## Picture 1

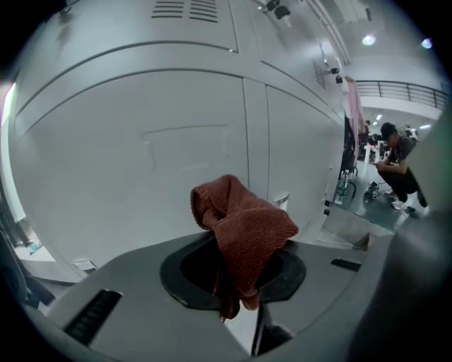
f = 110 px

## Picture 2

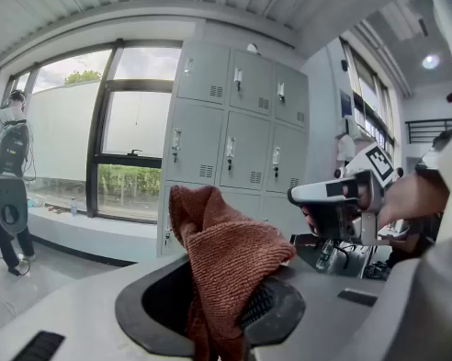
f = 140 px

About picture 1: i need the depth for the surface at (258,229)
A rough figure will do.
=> The distance between the lens and the surface at (258,229) is 7 centimetres.
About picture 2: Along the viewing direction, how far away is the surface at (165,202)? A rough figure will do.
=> The range from the camera to the surface at (165,202) is 64 centimetres.
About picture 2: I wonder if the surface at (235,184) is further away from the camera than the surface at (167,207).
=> Yes.
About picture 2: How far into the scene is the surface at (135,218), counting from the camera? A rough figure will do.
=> Relative to the camera, the surface at (135,218) sits at a depth of 115 centimetres.
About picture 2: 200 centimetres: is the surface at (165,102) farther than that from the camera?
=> No.
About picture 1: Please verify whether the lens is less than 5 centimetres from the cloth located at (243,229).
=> No.
